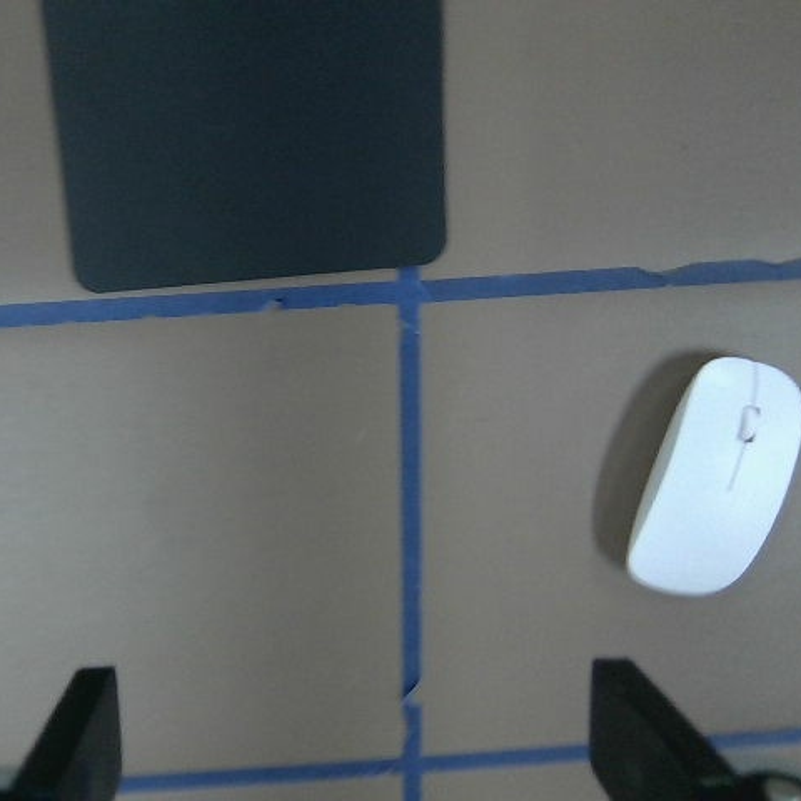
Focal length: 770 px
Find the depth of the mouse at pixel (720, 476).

34.1 cm

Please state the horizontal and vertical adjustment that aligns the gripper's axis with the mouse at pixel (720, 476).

17.7 cm right and 0.8 cm up

